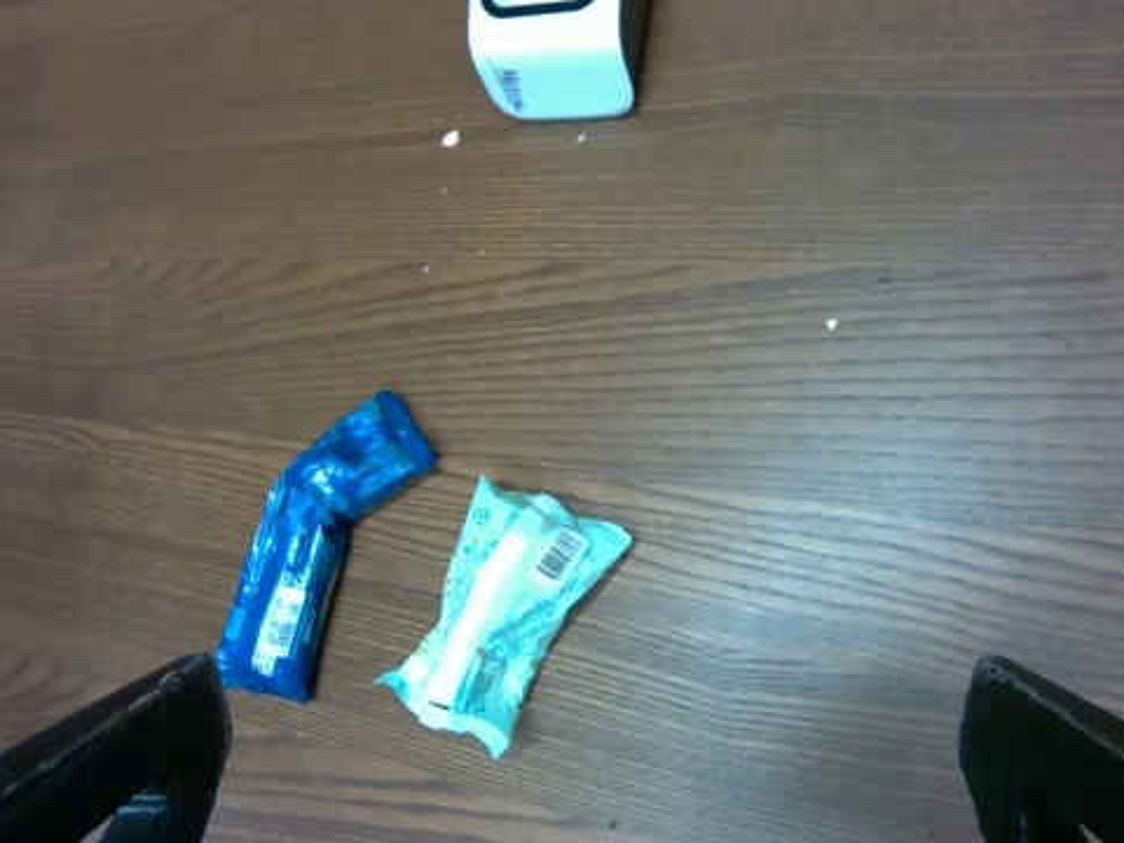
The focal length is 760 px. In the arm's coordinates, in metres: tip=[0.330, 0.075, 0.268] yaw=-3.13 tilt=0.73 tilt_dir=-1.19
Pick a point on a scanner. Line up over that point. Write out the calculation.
Scanner: pixel (556, 57)
Going straight down, the gripper lands at: (775, 632)
Error right in the image: about -0.096 m
Error up in the image: about 0.299 m
Image right, in the arm's axes = (cos(yaw), sin(yaw)) = (cos(-3.13), sin(-3.13)) = (-1.000, -0.012)
Image up, in the arm's axes = (-sin(yaw), cos(yaw)) = (0.012, -1.000)
Move = error right * image right + error up * image up = -0.096 * (-1.000, -0.012) + 0.299 * (0.012, -1.000) = (0.100, -0.298) m
Target = tip + move = (0.330, 0.075) + (0.100, -0.298) = (0.430, -0.223) m
Distance to move = sqrt(0.100^2 + (-0.298)^2) = 0.314 m
Lined up before the move (within 0.02 m)? 0.314 >= 0.02, so no
